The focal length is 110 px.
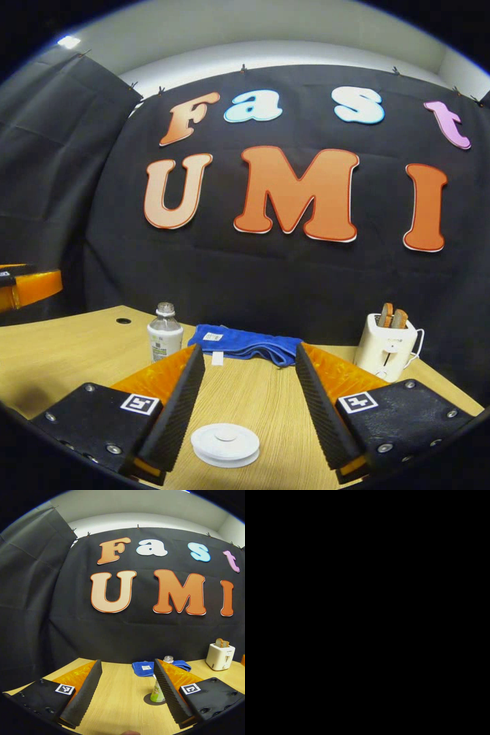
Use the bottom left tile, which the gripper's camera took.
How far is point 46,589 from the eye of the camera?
2.118 ft

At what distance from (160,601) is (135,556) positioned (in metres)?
0.381

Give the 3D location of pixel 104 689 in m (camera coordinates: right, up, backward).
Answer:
(-0.077, -0.344, -0.326)

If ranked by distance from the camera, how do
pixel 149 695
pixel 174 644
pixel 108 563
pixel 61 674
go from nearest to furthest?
pixel 149 695
pixel 61 674
pixel 174 644
pixel 108 563

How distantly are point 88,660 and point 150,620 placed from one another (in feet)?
1.645

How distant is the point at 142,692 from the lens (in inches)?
12.07

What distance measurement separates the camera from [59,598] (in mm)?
693

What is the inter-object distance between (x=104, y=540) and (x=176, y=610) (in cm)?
82.4

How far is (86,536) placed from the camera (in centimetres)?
75.2

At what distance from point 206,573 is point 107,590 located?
0.680 m

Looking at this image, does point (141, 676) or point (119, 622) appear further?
point (119, 622)

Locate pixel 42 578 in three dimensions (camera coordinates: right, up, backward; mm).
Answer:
(-587, 284, -596)

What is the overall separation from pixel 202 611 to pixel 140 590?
1.363 feet

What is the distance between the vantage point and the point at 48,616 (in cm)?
68.9

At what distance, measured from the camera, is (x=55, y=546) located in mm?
646

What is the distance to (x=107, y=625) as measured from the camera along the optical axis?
62.2cm

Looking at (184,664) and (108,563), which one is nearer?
(184,664)

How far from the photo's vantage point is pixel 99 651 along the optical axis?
63.6cm

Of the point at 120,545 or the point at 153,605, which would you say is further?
the point at 120,545

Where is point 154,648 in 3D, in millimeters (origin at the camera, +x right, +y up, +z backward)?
(186, -243, -590)

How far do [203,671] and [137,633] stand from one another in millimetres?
482

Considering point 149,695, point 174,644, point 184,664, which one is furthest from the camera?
point 174,644

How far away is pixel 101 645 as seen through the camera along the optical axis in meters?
0.633
